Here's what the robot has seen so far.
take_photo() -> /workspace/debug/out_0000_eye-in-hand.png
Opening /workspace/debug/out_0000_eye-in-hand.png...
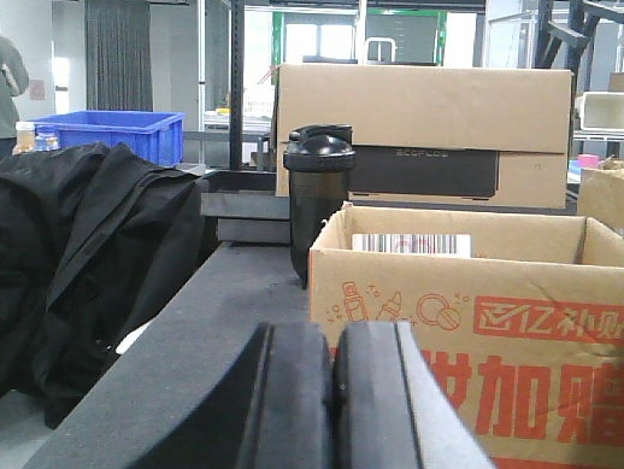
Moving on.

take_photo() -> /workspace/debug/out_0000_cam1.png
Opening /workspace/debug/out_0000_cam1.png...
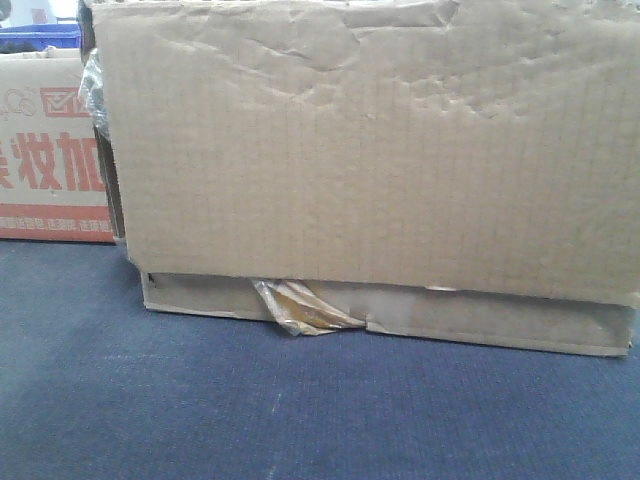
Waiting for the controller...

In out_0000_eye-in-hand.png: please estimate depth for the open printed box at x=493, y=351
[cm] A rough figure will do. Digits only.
31

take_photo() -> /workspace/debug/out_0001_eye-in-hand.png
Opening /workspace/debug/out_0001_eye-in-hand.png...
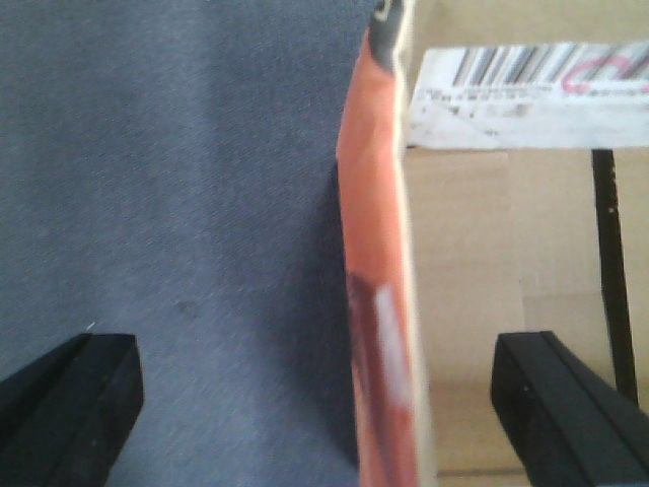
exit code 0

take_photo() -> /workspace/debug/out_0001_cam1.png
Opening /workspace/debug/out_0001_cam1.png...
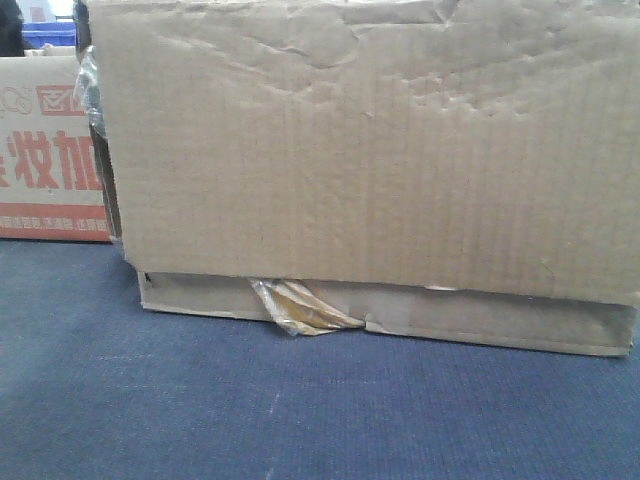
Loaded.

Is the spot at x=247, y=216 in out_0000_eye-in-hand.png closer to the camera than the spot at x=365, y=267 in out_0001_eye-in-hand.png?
no

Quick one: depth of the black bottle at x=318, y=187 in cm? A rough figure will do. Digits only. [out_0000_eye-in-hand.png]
67

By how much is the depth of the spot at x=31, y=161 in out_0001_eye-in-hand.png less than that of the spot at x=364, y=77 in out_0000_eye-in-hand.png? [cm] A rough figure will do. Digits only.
67

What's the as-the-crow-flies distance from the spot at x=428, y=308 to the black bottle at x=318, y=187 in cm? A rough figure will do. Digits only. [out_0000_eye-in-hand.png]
37

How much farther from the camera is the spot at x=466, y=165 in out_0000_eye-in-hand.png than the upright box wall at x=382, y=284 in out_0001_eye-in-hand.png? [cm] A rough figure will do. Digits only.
84

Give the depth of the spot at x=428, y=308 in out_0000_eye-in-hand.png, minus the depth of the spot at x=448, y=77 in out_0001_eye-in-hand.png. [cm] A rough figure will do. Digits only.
17

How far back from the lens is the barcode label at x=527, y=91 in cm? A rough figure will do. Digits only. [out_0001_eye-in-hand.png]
15

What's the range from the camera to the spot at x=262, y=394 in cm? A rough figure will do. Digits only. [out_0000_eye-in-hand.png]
8

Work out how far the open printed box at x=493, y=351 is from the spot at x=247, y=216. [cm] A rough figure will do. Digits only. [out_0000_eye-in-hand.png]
61

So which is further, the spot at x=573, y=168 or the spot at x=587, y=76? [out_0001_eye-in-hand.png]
spot at x=573, y=168

